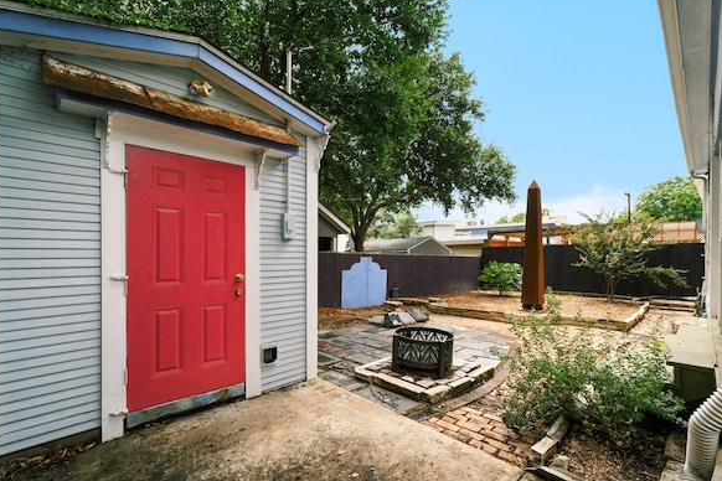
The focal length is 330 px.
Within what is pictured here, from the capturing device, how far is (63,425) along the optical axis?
2375 mm

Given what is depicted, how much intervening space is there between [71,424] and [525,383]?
352 cm

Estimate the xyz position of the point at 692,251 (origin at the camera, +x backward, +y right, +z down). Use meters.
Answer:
(-9.76, 10.01, 0.32)

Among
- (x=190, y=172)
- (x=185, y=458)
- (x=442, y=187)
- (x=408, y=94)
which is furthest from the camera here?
(x=442, y=187)

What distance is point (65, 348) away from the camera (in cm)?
239

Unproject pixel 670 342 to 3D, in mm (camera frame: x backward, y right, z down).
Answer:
(-3241, 3122, 1032)

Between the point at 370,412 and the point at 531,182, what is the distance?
269 inches

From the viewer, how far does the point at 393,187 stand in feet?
41.8

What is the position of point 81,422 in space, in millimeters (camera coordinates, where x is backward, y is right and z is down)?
(-2447, -2043, 1334)

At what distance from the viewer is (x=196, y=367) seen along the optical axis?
9.65 feet

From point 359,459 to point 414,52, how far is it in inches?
380

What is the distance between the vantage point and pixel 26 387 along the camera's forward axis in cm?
225

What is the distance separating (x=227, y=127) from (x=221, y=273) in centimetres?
131

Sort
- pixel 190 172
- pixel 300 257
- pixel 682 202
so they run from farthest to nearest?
pixel 682 202 > pixel 300 257 > pixel 190 172

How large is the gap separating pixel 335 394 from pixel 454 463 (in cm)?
146

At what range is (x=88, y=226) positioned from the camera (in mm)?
2515

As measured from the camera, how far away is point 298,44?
25.4ft

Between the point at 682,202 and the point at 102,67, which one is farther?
the point at 682,202

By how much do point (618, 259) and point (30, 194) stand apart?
38.1 feet

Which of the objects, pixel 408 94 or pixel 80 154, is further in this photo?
pixel 408 94

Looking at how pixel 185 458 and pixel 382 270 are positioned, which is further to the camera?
pixel 382 270

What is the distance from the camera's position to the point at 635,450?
7.68 feet

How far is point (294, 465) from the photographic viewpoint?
2.22 metres
